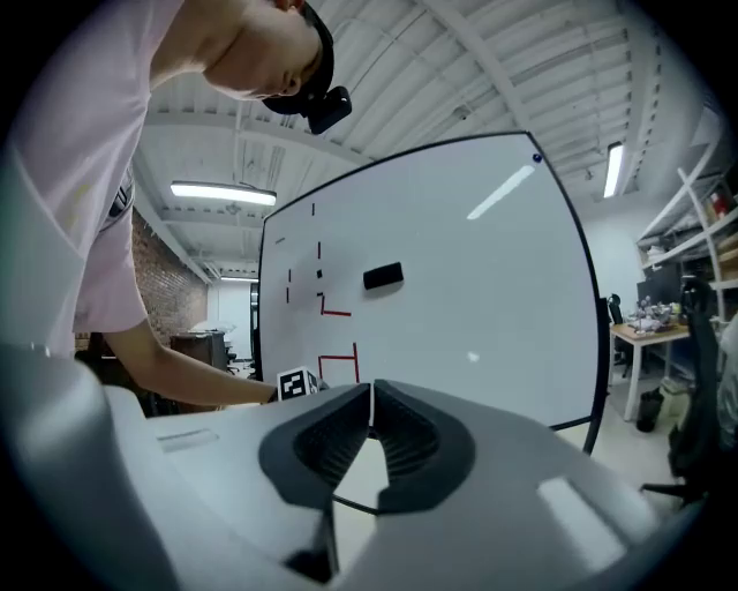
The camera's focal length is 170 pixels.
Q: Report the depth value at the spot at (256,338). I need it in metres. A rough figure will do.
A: ~0.72m
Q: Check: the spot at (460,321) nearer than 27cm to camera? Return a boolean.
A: false
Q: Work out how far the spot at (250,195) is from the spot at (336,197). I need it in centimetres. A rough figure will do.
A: ~163cm
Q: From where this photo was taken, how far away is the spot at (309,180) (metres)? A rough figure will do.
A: ~1.99m
